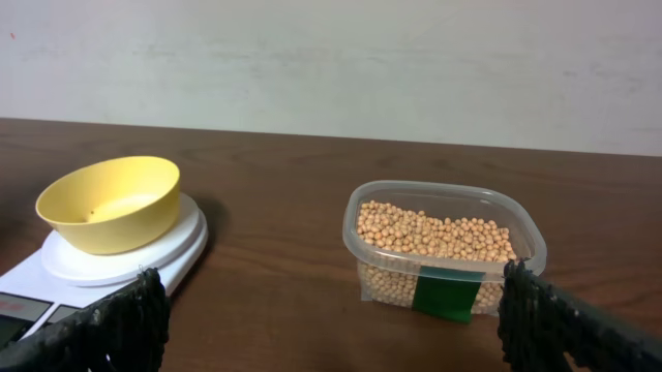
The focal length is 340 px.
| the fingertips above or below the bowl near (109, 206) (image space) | below |
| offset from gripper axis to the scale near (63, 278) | left: 22.5cm, down: 11.9cm |
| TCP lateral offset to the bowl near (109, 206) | left: 22.9cm |
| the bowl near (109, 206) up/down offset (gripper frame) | down: 9.3cm |
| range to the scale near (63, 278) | 28.2cm |
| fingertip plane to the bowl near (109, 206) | 23.2cm |
